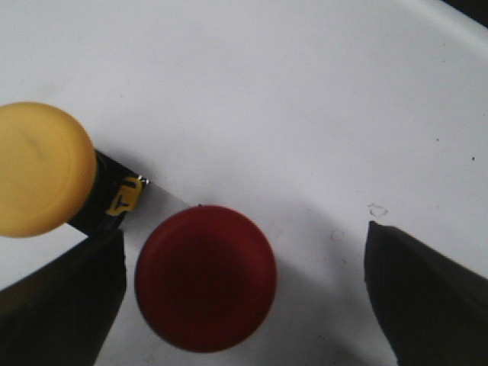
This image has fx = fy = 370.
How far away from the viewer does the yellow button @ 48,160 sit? The camera is 10.3 centimeters from the yellow button @ 48,160.
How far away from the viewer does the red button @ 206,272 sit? The camera is 10.0 centimeters from the red button @ 206,272.
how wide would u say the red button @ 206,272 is Something like 3.8 centimeters.
